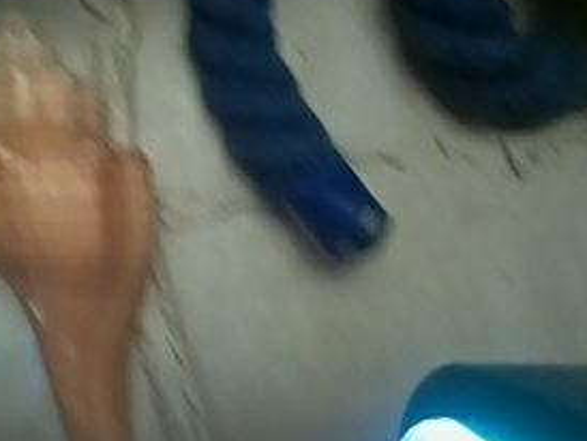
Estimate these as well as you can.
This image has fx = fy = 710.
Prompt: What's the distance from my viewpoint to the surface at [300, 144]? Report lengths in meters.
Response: 0.129

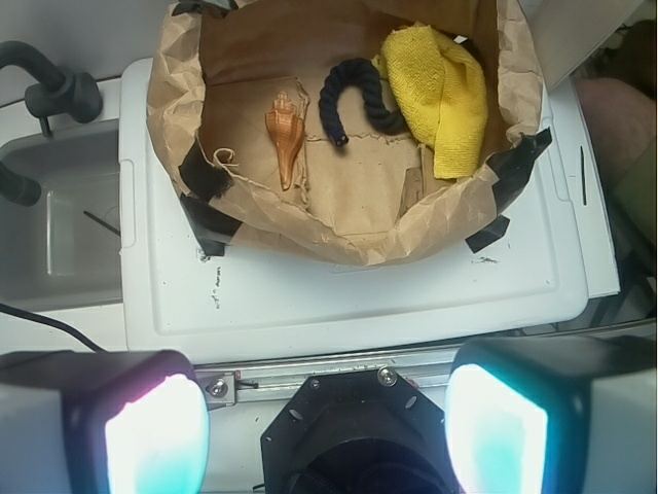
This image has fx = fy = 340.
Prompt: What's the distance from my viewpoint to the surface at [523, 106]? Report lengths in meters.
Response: 0.188

